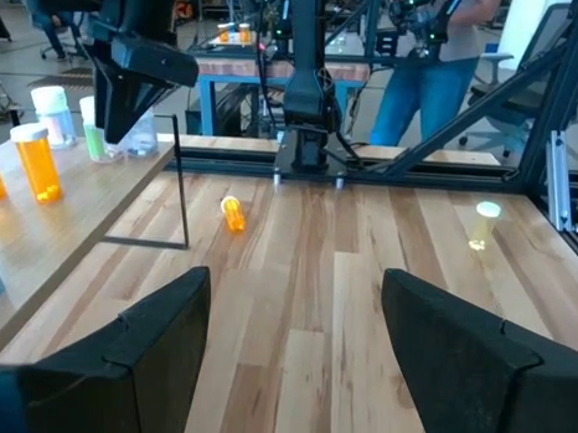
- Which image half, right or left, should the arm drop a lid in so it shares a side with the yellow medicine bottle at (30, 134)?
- left
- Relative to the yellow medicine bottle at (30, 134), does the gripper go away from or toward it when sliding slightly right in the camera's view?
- away from
